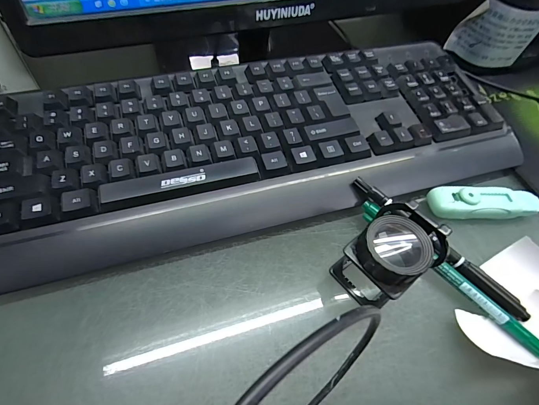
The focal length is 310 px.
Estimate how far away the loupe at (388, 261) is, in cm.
19.6
